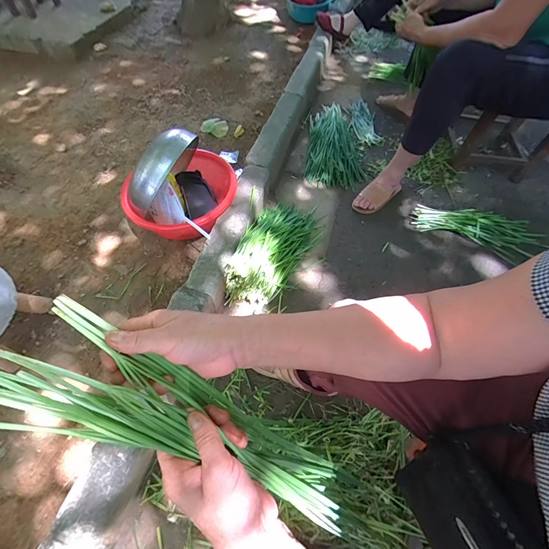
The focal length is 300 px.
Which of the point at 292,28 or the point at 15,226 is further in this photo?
the point at 292,28

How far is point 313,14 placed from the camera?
2041 millimetres

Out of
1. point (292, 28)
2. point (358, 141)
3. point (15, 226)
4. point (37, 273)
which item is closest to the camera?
point (37, 273)

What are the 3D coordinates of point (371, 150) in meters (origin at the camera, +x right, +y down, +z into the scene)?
(0.422, -0.540, 1.298)

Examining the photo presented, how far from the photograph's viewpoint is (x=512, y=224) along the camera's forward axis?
3.391 ft

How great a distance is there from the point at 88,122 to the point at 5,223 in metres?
0.625

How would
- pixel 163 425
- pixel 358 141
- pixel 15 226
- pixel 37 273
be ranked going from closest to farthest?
pixel 163 425
pixel 37 273
pixel 15 226
pixel 358 141

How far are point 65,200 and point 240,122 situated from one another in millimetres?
804

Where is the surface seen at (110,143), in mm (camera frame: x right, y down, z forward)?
(-710, -568, 1292)

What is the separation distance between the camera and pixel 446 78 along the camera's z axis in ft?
2.716

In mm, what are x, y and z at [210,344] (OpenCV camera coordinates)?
(-57, 62, 265)

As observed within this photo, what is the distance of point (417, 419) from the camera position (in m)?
0.368

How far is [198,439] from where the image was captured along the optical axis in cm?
25.7

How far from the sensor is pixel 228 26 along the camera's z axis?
2079 millimetres

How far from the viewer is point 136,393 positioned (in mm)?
257

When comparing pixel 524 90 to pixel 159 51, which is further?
pixel 159 51

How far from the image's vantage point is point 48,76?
1683mm

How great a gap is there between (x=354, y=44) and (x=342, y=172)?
51.79 inches

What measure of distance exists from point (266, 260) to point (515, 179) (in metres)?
1.019

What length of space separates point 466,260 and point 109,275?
44.72 inches

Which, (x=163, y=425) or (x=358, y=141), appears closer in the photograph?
(x=163, y=425)

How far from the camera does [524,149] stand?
4.080ft

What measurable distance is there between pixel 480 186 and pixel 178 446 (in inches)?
52.27
